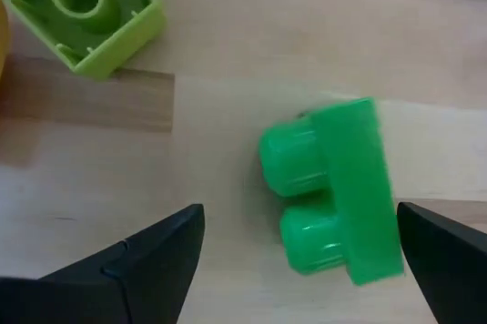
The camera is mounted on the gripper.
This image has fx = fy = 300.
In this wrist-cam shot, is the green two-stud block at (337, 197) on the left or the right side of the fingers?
right
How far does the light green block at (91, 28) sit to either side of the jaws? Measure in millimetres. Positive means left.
66
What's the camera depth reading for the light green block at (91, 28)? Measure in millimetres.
88
